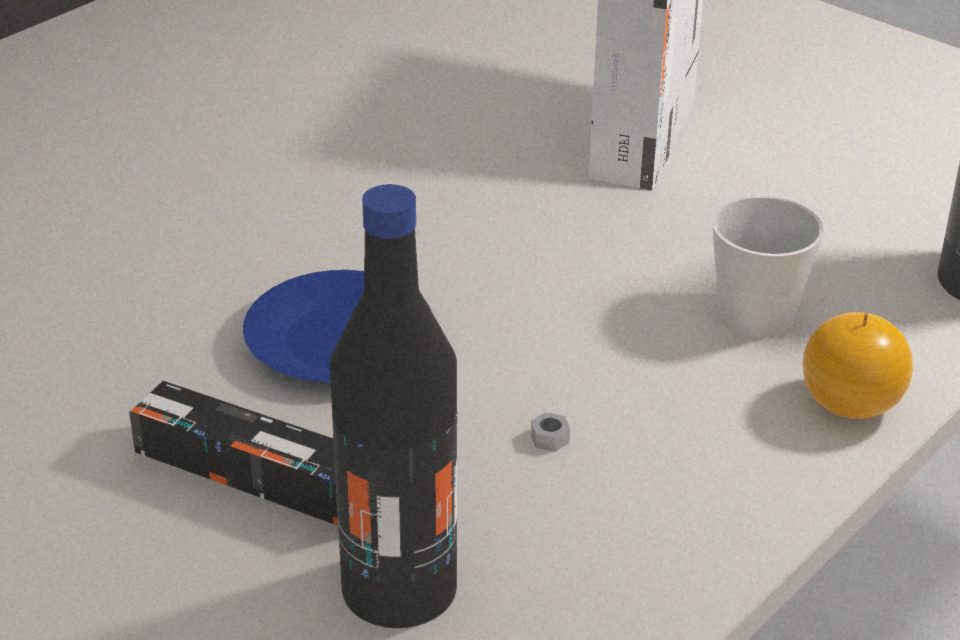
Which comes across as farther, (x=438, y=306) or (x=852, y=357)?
(x=438, y=306)

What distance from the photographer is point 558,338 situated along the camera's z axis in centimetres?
135.5

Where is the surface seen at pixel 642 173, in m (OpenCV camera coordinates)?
(0.144, -0.130, 1.527)

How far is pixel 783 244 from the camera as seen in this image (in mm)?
1375

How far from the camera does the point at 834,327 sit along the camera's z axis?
125.3 centimetres

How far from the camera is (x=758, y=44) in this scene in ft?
5.797

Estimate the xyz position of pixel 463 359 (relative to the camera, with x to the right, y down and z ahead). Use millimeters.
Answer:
(-13, 31, 1332)

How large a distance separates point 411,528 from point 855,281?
1.757ft

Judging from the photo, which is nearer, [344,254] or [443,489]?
[443,489]

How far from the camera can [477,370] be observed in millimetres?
1321

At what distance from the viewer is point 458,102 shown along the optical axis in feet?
5.454

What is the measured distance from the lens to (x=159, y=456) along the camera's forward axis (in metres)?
1.227

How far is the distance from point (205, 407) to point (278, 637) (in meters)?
0.199

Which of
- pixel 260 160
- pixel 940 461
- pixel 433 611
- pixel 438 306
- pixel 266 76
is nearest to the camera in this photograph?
pixel 433 611

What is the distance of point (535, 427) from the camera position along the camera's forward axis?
1.245 metres

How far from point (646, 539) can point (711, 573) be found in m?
0.052

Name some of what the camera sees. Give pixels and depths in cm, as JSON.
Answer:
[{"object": "box", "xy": [238, 448], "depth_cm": 118.4}, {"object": "nut", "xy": [550, 431], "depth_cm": 126.2}]

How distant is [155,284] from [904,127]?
721mm
